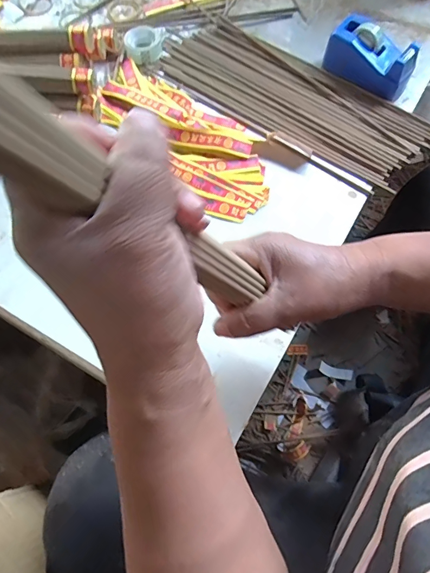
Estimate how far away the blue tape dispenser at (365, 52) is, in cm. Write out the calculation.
Edges: (330, 36), (411, 75)
Physical size ≈ 10.7 cm
Apparent size = √((411 - 330)² + (75 - 36)²) = 90 px
Focal length ≈ 400 px
Depth = focal length · physical size / apparent size = 400 · 10.7 / 90 = 47.6 cm
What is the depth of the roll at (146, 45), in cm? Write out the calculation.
Edges: (123, 38), (164, 38)
Physical size ≈ 5.3 cm
Apparent size = 164 - 123 = 41 px
Depth = focal length · physical size / apparent size = 400 · 5.3 / 41 = 51.7 cm
